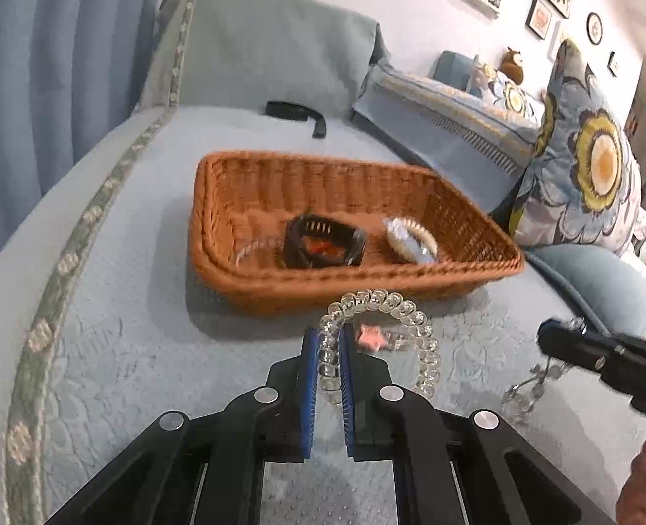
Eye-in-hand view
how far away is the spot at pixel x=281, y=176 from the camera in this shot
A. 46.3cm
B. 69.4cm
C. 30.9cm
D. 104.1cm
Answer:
C. 30.9cm
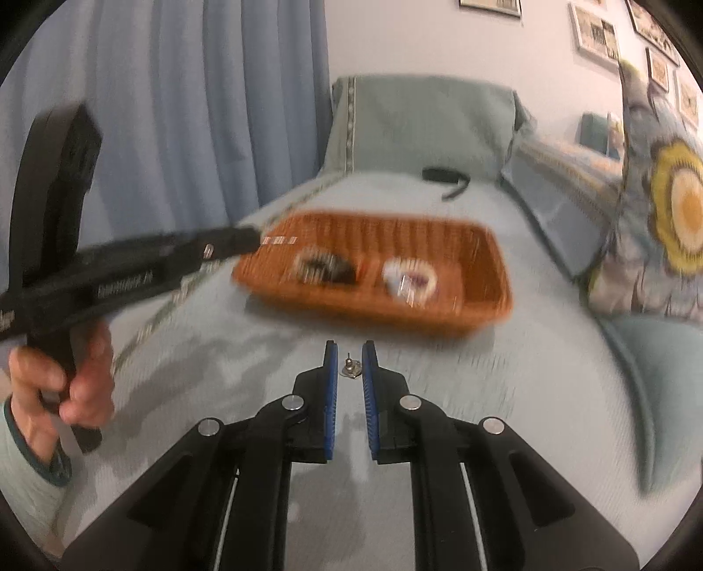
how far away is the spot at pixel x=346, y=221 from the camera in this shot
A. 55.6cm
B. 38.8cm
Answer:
B. 38.8cm
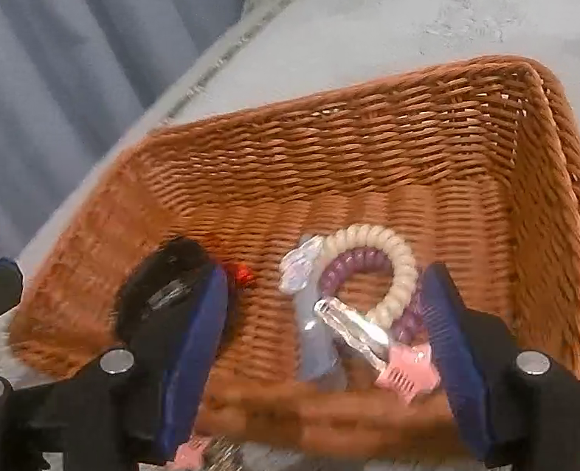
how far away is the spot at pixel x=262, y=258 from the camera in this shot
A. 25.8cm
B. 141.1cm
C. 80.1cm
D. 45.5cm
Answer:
A. 25.8cm
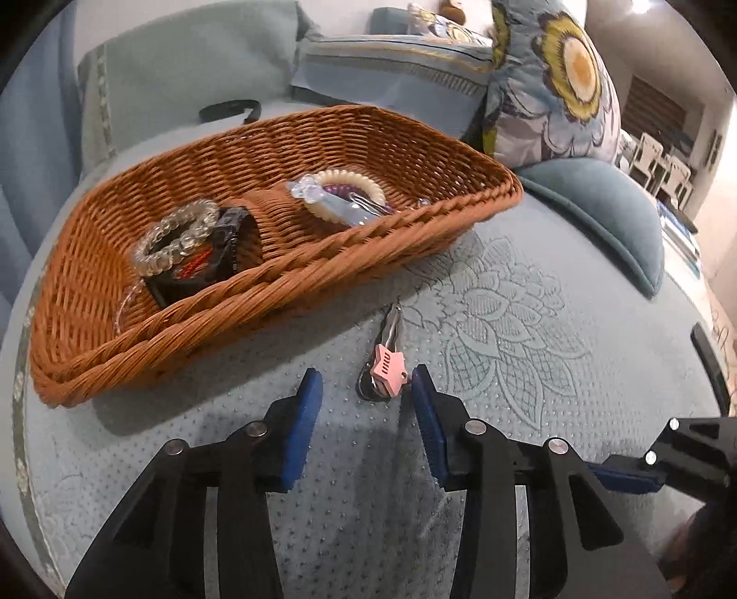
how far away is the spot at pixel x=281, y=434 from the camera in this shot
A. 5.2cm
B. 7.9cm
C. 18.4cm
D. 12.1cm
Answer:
B. 7.9cm
